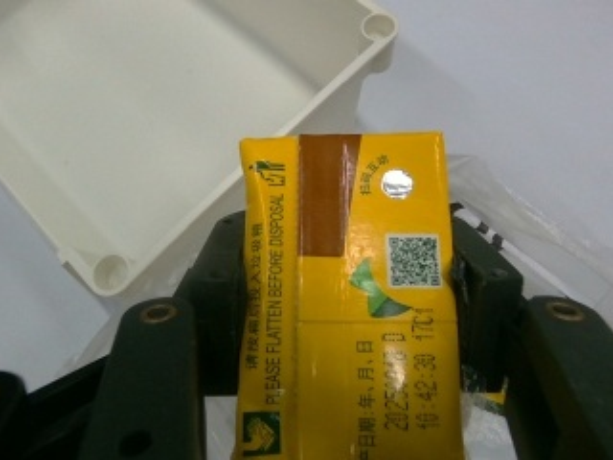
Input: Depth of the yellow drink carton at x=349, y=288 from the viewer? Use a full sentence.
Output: The yellow drink carton at x=349, y=288 has a depth from the camera of 82 mm.
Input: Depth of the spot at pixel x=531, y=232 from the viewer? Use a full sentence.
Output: The spot at pixel x=531, y=232 has a depth from the camera of 188 mm.
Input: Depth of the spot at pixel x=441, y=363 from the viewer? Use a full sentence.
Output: The spot at pixel x=441, y=363 has a depth from the camera of 77 mm.
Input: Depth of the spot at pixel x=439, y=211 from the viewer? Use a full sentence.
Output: The spot at pixel x=439, y=211 has a depth from the camera of 86 mm.
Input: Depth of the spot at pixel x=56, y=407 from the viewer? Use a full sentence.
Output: The spot at pixel x=56, y=407 has a depth from the camera of 64 mm.
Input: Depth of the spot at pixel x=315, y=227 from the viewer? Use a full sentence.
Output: The spot at pixel x=315, y=227 has a depth from the camera of 86 mm.
